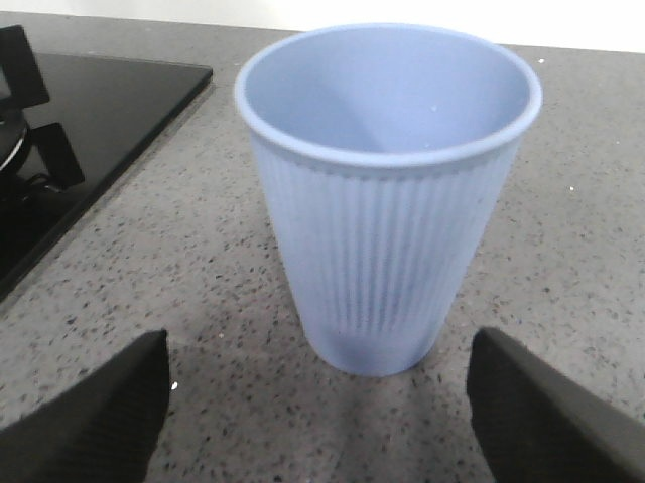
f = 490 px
tool tip to the light blue ribbed cup at (x=388, y=126) along axis (millimeters):
89
the light blue ribbed cup at (x=388, y=126) lateral displacement (millimeters; use signs: + is right):
24
Tool tip up/down in camera frame to the light blue ribbed cup at (x=388, y=126):
up
